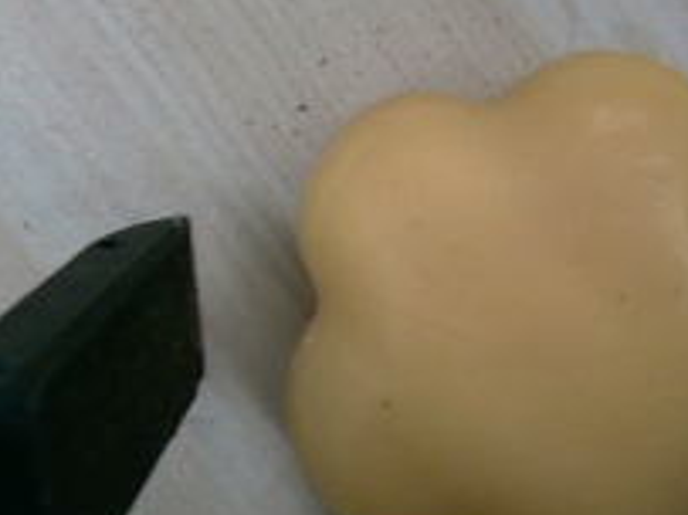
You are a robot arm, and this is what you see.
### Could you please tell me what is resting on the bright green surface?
The surface is pale grey, not green.

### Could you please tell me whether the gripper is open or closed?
I can't tell for certain, because only one dark finger is in view.

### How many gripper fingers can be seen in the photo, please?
One gripper finger can be seen.

### Say which is nearer to the lens: the point at (62, 59) or the flower-shaped yellow soap at pixel (557, 323).
It looks like the flower-shaped yellow soap at pixel (557, 323) is nearer.

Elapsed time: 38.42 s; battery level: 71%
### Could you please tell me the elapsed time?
The elapsed time is 38.42 s.

